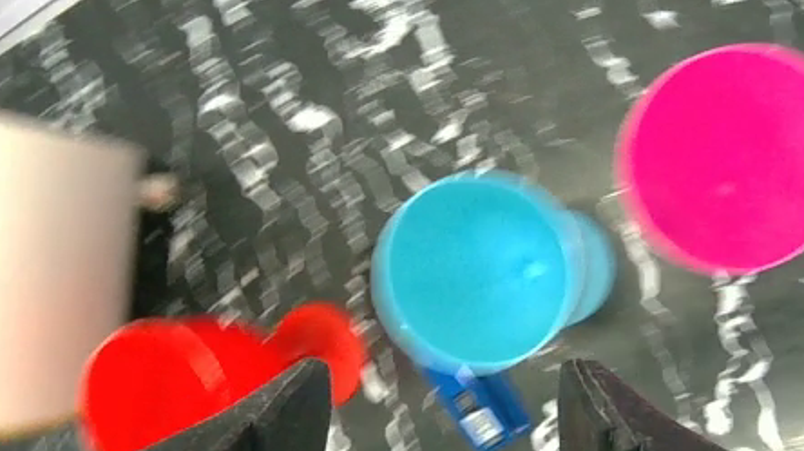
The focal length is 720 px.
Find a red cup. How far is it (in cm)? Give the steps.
Position in the image: (163, 374)
Edge pixels: (80, 412), (254, 331)
Apparent size = sqrt((254 - 80)**2 + (412 - 331)**2) = 192 px
Actual size ~ 9.3 cm
Distance from the camera = focal length * actual size / apparent size = 720 * 9.3 / 192 = 34.9 cm
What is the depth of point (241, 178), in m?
0.51
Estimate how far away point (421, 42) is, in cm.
46.9
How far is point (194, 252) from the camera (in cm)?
52.7
